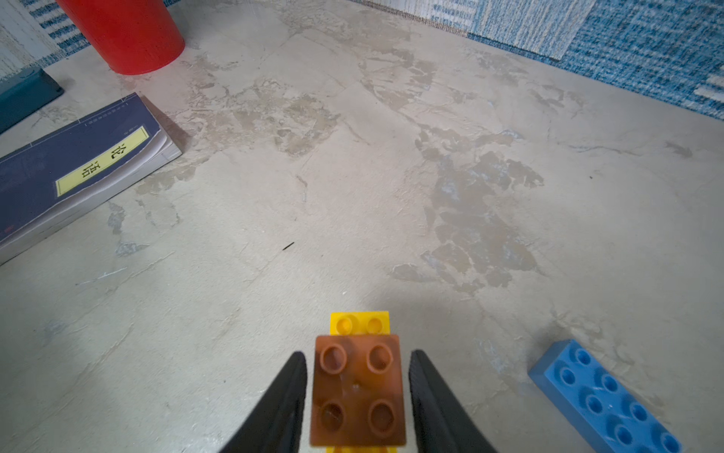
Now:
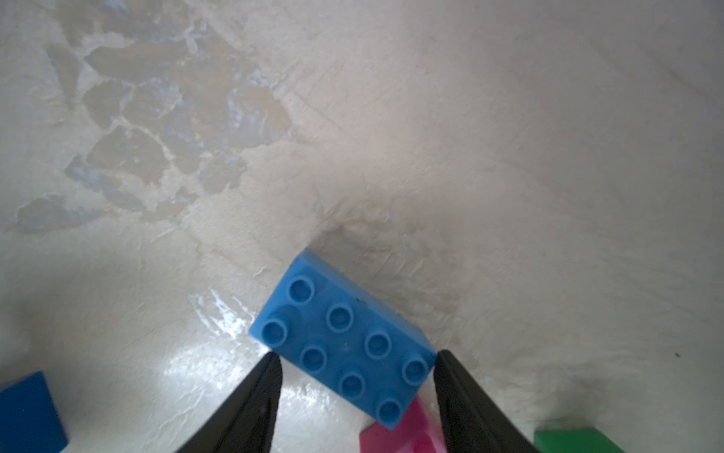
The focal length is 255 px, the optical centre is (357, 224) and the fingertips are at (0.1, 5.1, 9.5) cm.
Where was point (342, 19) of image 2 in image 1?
[562, 225]
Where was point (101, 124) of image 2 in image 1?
[441, 240]
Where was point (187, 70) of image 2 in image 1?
[484, 228]
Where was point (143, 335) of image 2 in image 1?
[445, 354]
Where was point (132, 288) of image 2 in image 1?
[443, 323]
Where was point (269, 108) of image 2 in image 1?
[524, 254]
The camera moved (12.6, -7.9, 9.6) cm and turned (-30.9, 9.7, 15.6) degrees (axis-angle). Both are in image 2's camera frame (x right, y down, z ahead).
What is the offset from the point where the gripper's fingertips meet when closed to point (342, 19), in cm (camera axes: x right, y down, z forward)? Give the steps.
In image 1: (562, 225)
Lens distortion: small
With the camera's turn undone = (562, 225) rotated by (30.9, -9.7, -15.6) degrees = (506, 24)
Disparity in x = 506 - 342 = 164 px
Pixels from centre = 506 - 357 = 149 px
Depth = (focal length * move right - pixels from centre * move ahead) / disparity = (255 * 12.6 - 149 * 9.6) / 164 = (3213 - 1430.4) / 164 = 1782.6 / 164 = 10.9 cm
Right of the camera ≈ -0.7 cm
Down from the camera ≈ -8.2 cm
From the fingertips = (right, down, depth) - fingertips = (-0.7, -8.2, 10.9) - (0.1, 5.1, 9.5) = (-0.8, -13.3, 1.4) cm
Between the fingers? no
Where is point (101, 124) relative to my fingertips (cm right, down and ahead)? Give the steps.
In image 1: (441, 240)
Lens distortion: small
With the camera's turn undone = (441, 240) rotated by (30.9, -9.7, -15.6) degrees = (384, 75)
Disparity in x = 384 - 101 = 283 px
Pixels from centre = 384 - 357 = 27 px
Depth = (focal length * move right - pixels from centre * move ahead) / disparity = (255 * 12.6 - 27 * 9.6) / 283 = (3213 - 259.2) / 283 = 2953.8 / 283 = 10.4 cm
Right of the camera ≈ -10.5 cm
Down from the camera ≈ -3.8 cm
From the fingertips = (right, down, depth) - fingertips = (-10.5, -3.8, 10.4) - (0.1, 5.1, 9.5) = (-10.6, -8.9, 0.9) cm
Between the fingers? no
